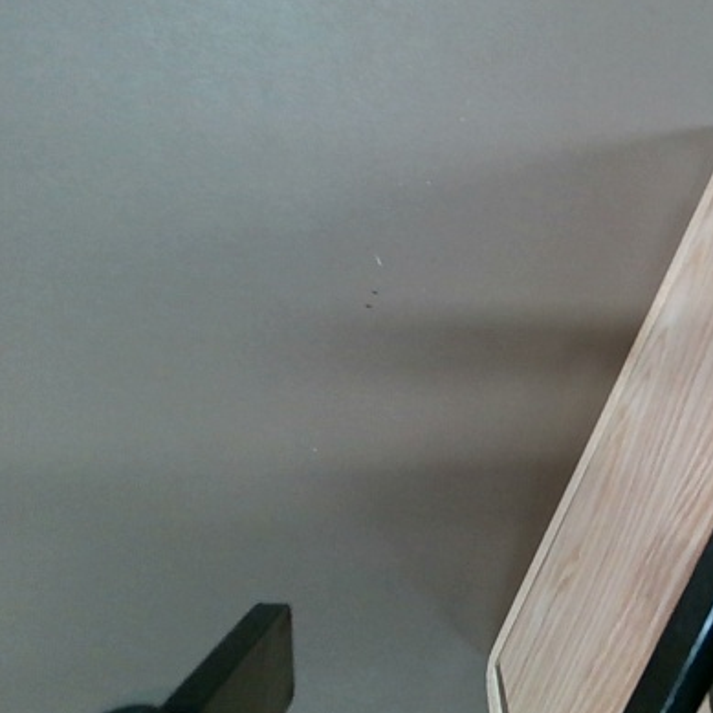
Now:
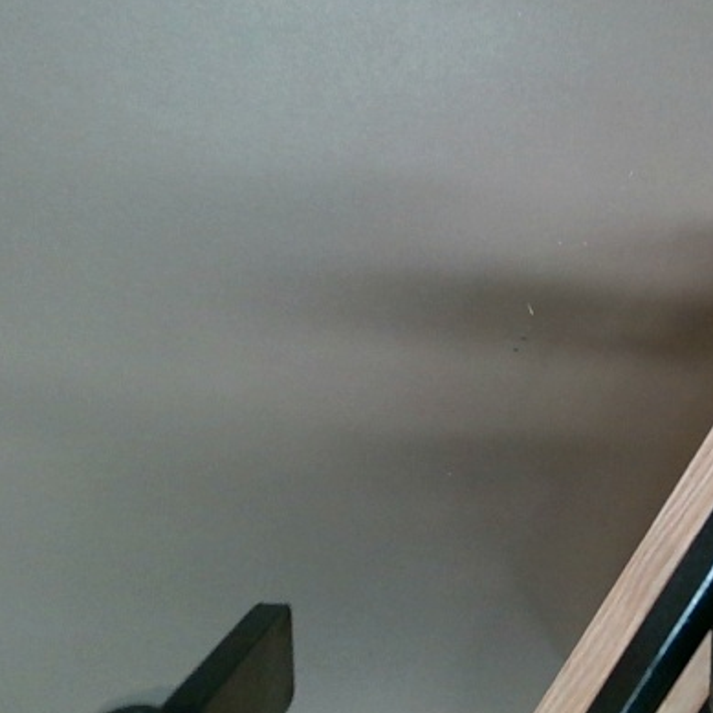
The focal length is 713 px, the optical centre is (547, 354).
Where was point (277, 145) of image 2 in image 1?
[69, 99]
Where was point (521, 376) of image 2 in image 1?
[380, 336]
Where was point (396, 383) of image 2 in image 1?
[242, 355]
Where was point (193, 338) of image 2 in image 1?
[2, 323]
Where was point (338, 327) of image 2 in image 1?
[167, 297]
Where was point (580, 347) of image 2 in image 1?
[440, 298]
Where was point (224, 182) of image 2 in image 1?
[13, 144]
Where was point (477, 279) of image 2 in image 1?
[315, 232]
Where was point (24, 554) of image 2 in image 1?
out of view
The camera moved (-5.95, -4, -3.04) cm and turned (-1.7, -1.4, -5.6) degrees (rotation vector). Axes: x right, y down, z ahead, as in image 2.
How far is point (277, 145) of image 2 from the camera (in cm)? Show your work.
In image 1: (69, 99)
Lens distortion: small
Corrected for the turn = (69, 99) rotated by (1.7, 1.4, 5.6) degrees = (116, 34)
Shift in x = 116 − 277 = -161 px
Pixels from centre = 116 − 547 = -431 px
Depth = (focal length × move right − pixels from centre × move ahead) / shift = (713 × (-5.95) − (-431) × (-3.04)) / (-161) = (-4242.35 − 1310.24) / (-161) = -5552.59 / (-161) = 34.5 cm
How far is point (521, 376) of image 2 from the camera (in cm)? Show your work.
In image 1: (380, 336)
Lens distortion: small
Corrected for the turn = (380, 336) rotated by (1.7, 1.4, 5.6) degrees = (402, 300)
Shift in x = 402 − 521 = -119 px
Pixels from centre = 402 − 547 = -145 px
Depth = (focal length × move right − pixels from centre × move ahead) / shift = (713 × (-5.95) − (-145) × (-3.04)) / (-119) = (-4242.35 − 440.8) / (-119) = -4683.15 / (-119) = 39.4 cm
